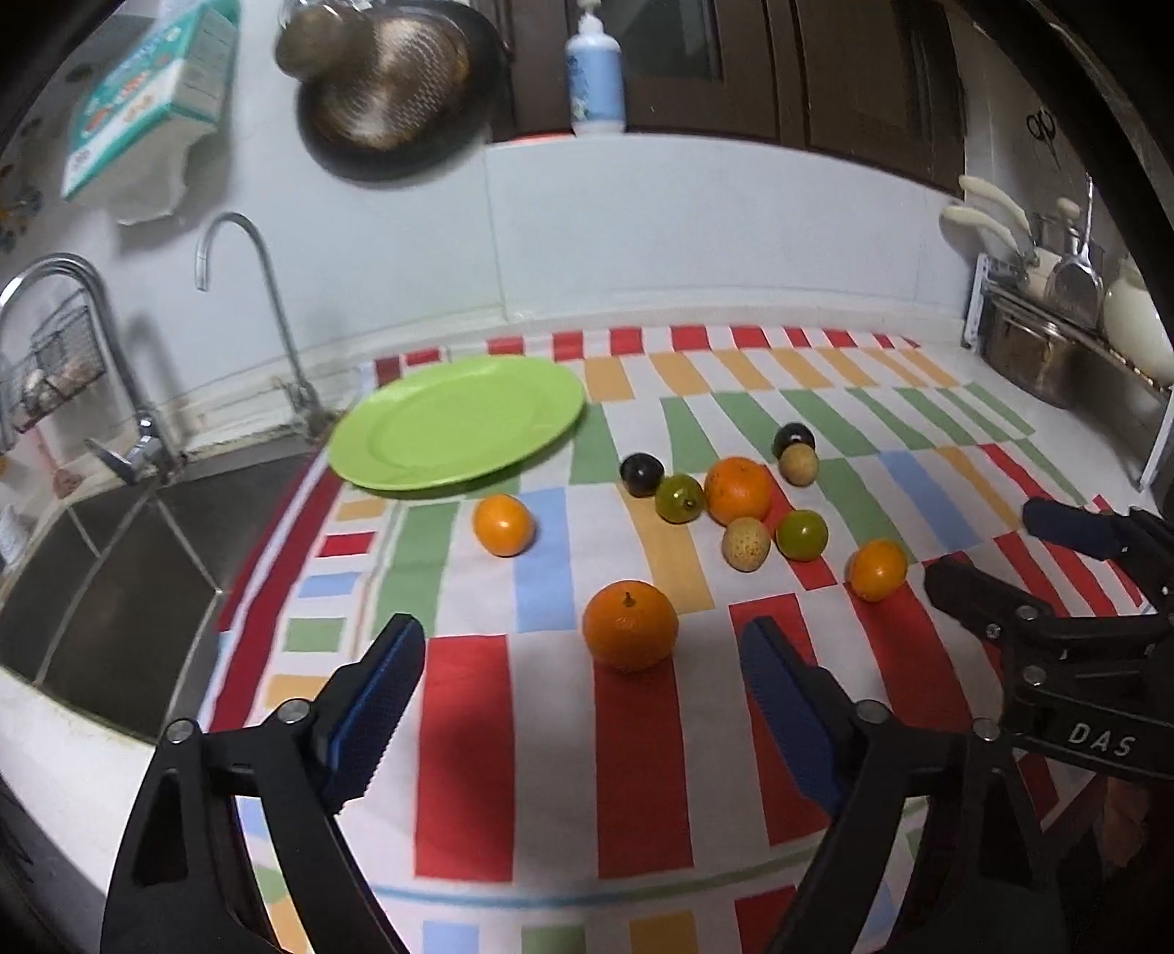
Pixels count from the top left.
Prompt: width of the stemmed orange @ x=629, y=624 less than 2 cm?
1) Yes
2) No
Response: 2)

Prompt: is the small orange @ x=503, y=525 too wide for a gripper opening of 8.9 cm?
1) No
2) Yes
Response: 1)

Prompt: With respect to the green plate @ x=456, y=423, what is the relative position of the stemmed orange @ x=629, y=624 along the camera's left/right, up/down and forward/back axes?
1) right 12.6 cm, up 11.4 cm, back 19.8 cm
2) right 12.6 cm, down 11.4 cm, back 19.8 cm
3) left 12.6 cm, down 11.4 cm, back 19.8 cm
4) left 12.6 cm, up 11.4 cm, back 19.8 cm
Response: 2)

